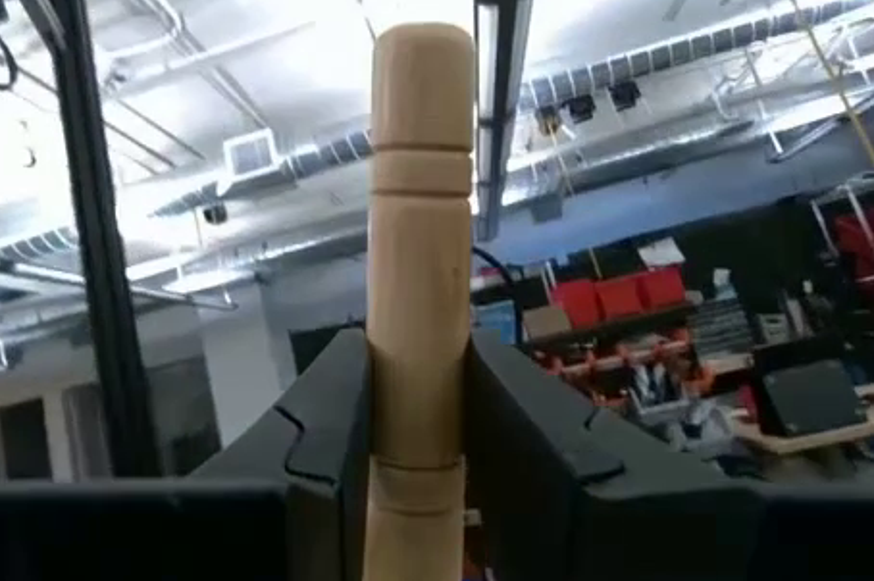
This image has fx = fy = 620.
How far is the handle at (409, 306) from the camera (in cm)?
9.3
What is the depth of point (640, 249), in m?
4.558
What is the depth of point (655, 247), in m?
4.540
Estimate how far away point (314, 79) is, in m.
3.572
